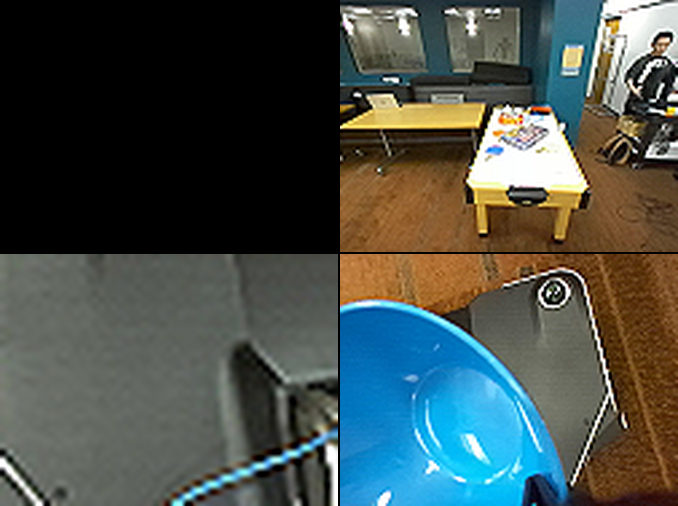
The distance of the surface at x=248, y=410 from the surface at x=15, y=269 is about 22.0 centimetres.
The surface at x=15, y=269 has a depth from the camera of 47.6 centimetres.
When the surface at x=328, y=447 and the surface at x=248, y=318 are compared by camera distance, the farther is the surface at x=248, y=318.
